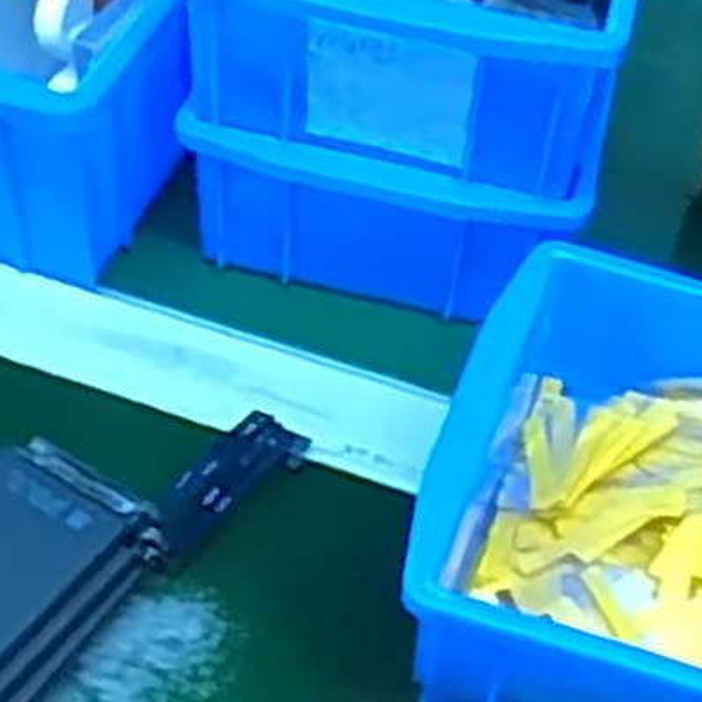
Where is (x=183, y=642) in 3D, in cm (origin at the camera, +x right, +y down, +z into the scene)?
(-4.6, 8.0, 38.6)

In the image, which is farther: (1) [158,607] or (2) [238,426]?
(2) [238,426]

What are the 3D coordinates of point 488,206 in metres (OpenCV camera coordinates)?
(0.043, -0.045, 0.437)

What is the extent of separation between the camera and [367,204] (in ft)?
1.49

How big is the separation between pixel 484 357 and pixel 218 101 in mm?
125

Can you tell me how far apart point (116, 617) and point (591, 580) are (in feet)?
0.43

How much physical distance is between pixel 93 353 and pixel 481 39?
0.16 m

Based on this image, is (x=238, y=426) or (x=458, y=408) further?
(x=238, y=426)

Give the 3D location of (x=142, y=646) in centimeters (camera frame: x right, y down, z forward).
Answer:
(-5.7, 8.1, 38.4)

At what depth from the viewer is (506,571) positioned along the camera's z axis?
0.38 meters

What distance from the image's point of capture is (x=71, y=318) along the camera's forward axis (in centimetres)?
46.1

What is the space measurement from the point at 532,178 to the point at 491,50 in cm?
4.3

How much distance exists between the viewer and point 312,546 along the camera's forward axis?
1.363 feet

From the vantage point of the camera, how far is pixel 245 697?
0.38m

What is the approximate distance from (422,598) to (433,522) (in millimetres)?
21

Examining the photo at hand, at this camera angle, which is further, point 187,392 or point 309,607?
point 187,392

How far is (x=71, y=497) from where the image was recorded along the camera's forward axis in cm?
38.7

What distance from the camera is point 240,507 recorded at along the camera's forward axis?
0.41m

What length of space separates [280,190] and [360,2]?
76 mm

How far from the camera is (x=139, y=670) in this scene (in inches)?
14.92

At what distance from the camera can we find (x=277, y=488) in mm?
421
